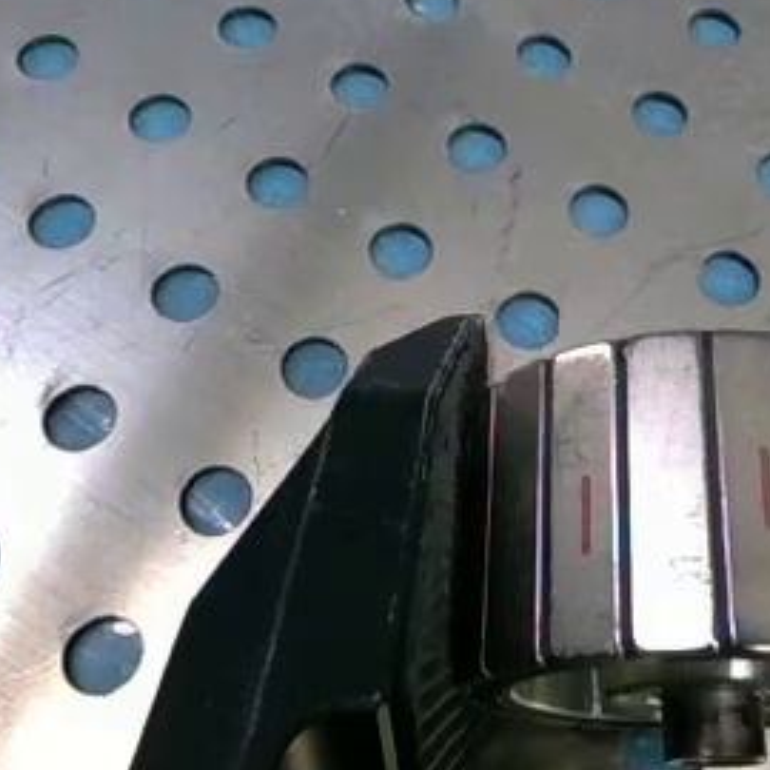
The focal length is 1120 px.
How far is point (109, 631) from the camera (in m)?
0.103
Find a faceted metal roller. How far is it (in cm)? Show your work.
Pixel: (714, 540)
Endpoints: (714, 333), (723, 761)
Span in pixels = √((723 - 714)² + (761 - 333)²) = 428 px
True span ≈ 3.0 cm
Depth = focal length · true span / span in pixels = 1120 · 3.0 / 428 = 7.9 cm
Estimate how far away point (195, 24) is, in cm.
13.6
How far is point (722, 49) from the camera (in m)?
0.144
